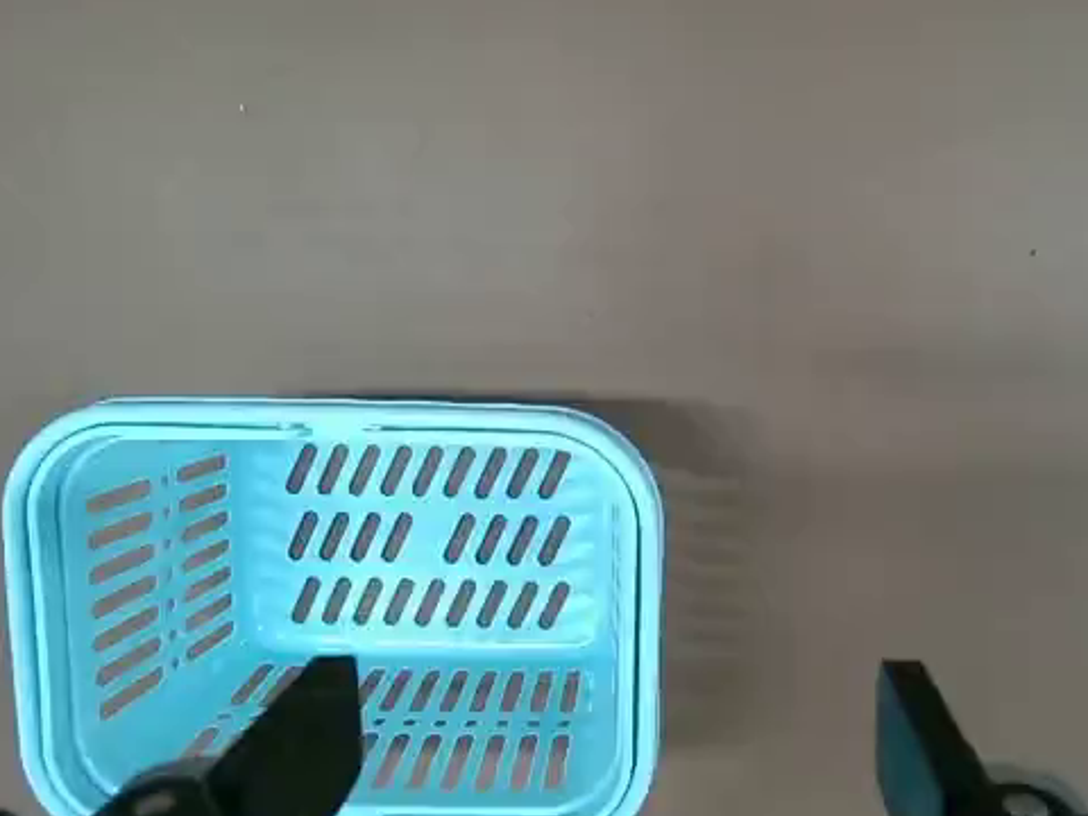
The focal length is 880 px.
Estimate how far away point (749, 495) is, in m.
0.608
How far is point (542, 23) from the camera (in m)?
0.570
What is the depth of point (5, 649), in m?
0.617
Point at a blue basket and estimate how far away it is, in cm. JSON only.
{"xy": [350, 615], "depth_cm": 61.9}
